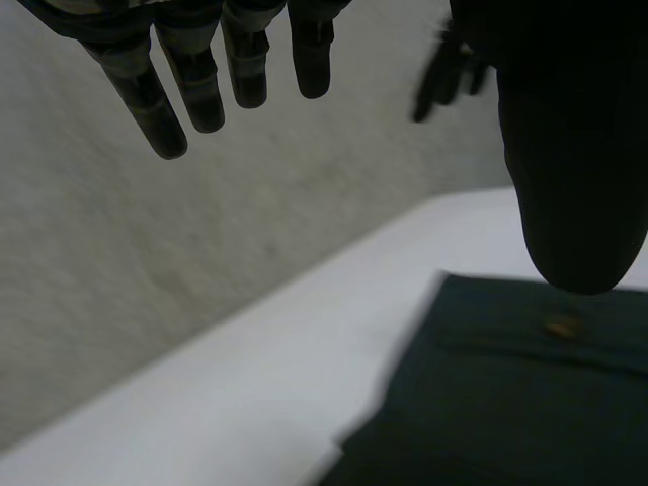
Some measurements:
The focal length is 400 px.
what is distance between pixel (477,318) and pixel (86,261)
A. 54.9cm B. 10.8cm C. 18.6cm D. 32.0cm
A. 54.9cm
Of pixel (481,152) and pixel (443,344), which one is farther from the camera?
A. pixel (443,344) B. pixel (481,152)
B. pixel (481,152)
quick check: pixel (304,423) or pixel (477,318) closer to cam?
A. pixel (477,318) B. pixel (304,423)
B. pixel (304,423)
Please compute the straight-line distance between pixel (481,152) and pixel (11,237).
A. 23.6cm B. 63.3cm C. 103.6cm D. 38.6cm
C. 103.6cm
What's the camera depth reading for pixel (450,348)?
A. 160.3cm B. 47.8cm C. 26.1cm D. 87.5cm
B. 47.8cm
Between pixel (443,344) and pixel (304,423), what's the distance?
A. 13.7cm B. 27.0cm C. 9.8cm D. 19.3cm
D. 19.3cm
